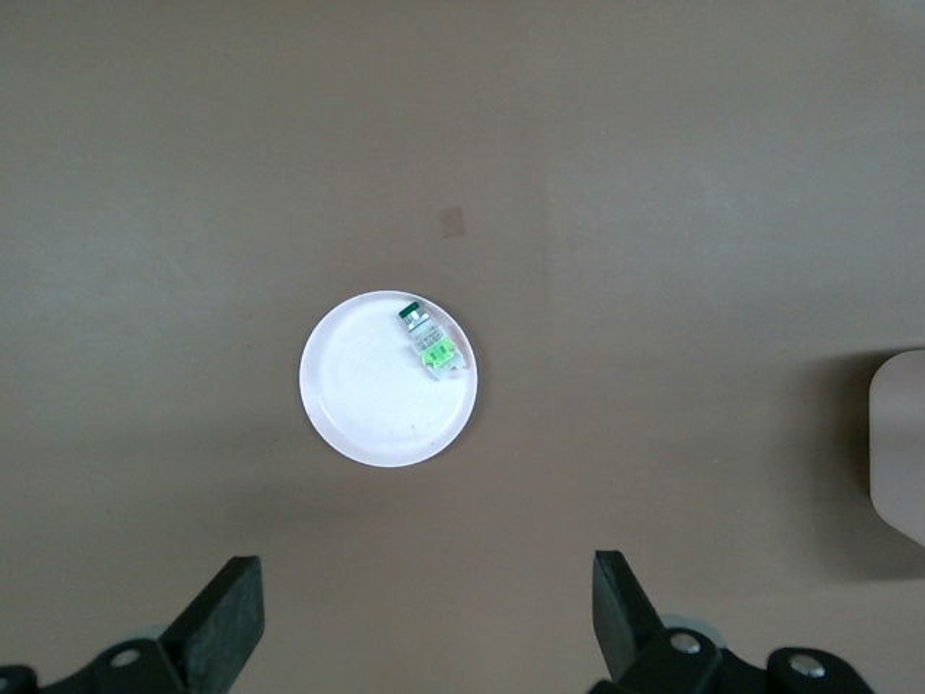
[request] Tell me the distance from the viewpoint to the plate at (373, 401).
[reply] Approximately 599 millimeters.
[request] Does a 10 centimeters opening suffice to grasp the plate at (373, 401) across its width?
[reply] No.
